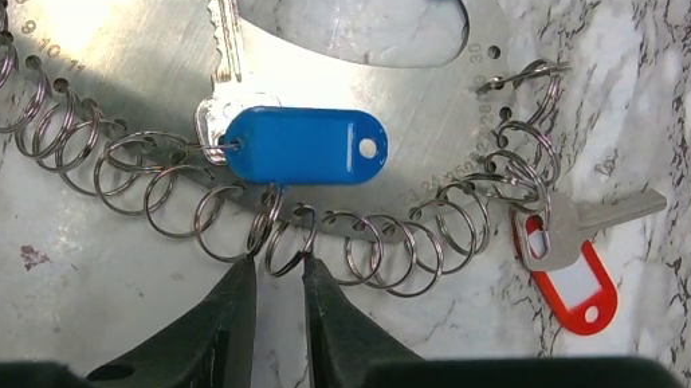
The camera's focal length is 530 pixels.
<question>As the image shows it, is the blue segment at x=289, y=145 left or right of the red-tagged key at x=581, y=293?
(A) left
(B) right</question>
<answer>A</answer>
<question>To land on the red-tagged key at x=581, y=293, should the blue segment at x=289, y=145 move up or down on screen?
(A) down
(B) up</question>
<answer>A</answer>
